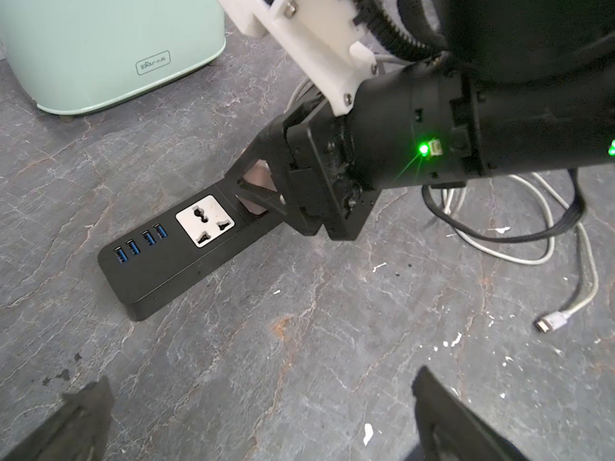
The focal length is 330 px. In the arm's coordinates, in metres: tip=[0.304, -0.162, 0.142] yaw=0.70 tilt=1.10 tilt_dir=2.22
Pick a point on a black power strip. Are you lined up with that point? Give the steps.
Black power strip: at (153, 263)
Spot straight below the gripper: (241, 433)
Error right in the image ≈ -0.065 m
Error up in the image ≈ 0.093 m
Image right, in the arm's axes = (cos(yaw), sin(yaw)) = (cos(0.70), sin(0.70)) = (0.765, 0.644)
Image up, in the arm's axes = (-sin(yaw), cos(yaw)) = (-0.644, 0.765)
Move = error right * image right + error up * image up = -0.065 * (0.765, 0.644) + 0.093 * (-0.644, 0.765) = (-0.110, 0.029) m
New position = tip + move = (0.304, -0.162) + (-0.110, 0.029) = (0.194, -0.133) m
Length of the move = sqrt((-0.110)^2 + 0.029^2) = 0.114 m
Lined up (within 0.02 m)? 0.114 >= 0.02, so no
